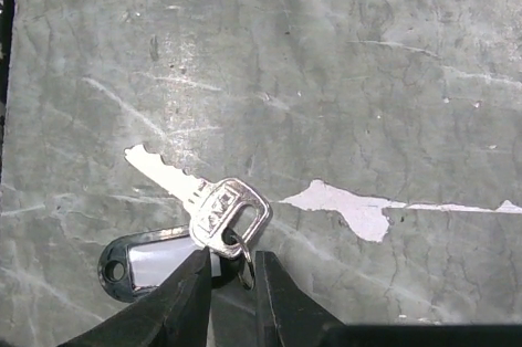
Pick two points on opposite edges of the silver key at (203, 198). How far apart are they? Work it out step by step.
Physical size ≈ 5.1 cm
Edges: (139, 144), (253, 239)
Size in the image = sqrt((253 - 139)^2 + (239 - 144)^2) = 148 px
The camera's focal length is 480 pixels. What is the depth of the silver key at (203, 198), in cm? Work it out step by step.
Depth = focal length * physical size / size in the image = 480 * 5.1 / 148 = 16.5 cm
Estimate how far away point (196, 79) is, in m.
0.16
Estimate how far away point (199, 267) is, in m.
0.13
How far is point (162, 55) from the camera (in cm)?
16.4
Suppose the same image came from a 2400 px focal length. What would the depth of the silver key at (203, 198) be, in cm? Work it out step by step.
Depth = focal length * physical size / size in the image = 2400 * 5.1 / 148 = 82.7 cm
